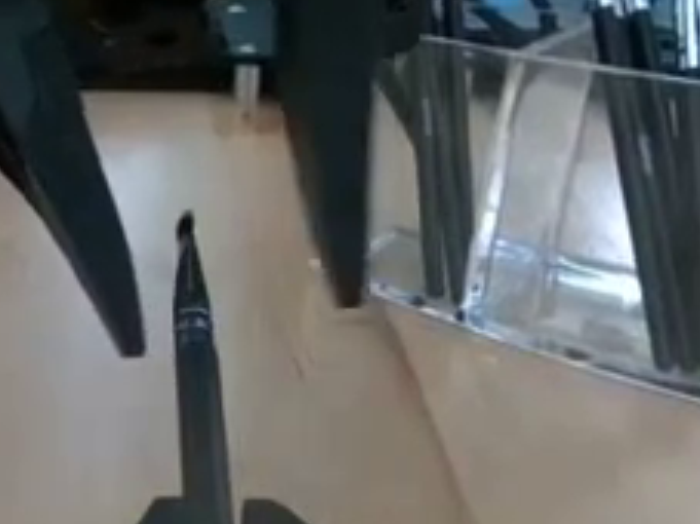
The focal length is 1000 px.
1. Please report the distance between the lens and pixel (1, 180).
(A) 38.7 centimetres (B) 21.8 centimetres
A
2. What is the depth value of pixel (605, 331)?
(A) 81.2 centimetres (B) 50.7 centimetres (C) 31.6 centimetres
C
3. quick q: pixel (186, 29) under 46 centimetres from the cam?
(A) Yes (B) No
A
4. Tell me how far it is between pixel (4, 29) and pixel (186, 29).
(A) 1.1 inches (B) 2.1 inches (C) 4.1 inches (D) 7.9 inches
B
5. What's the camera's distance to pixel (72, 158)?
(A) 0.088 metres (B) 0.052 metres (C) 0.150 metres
C
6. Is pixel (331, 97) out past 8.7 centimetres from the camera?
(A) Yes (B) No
A
